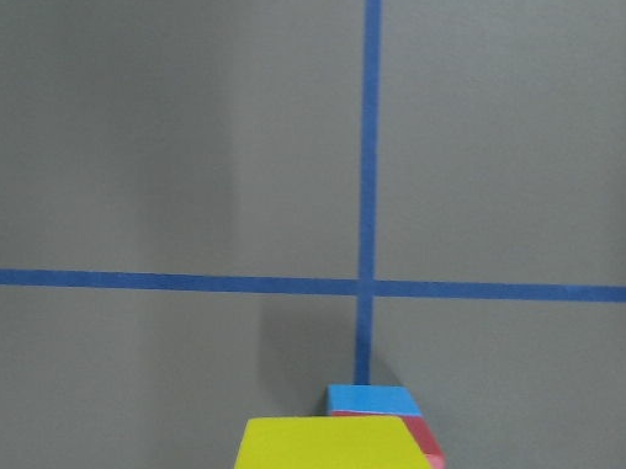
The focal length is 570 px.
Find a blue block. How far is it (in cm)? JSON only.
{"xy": [348, 399], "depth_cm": 32.9}
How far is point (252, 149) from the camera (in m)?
0.35
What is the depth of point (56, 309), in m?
0.36
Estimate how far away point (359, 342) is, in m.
0.36
